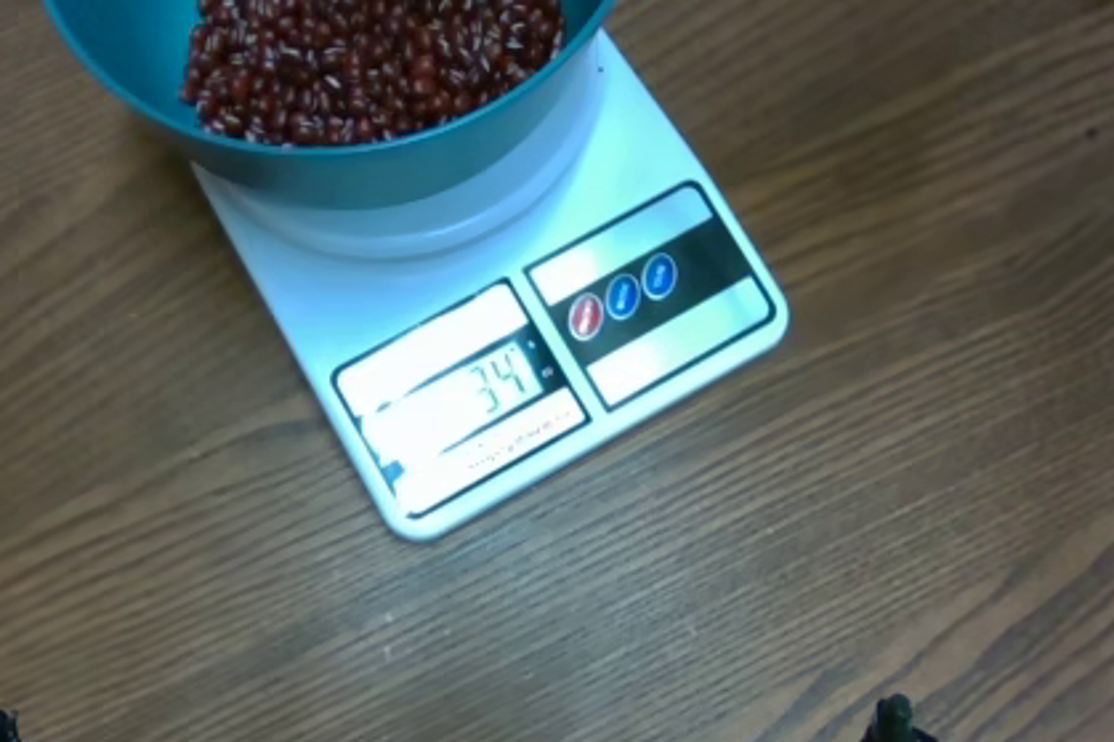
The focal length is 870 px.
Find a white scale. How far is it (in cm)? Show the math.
Position in the image: (506, 315)
Edges: (301, 363), (691, 150)
Size in the image = sqrt((691 - 301)^2 + (363 - 150)^2) = 444 px
Real size: about 15.1 cm
Depth = focal length * real size / size in the image = 870 * 15.1 / 444 = 29.6 cm
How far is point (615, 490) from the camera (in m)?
0.29
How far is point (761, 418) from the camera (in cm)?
29.4
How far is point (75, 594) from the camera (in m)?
0.29
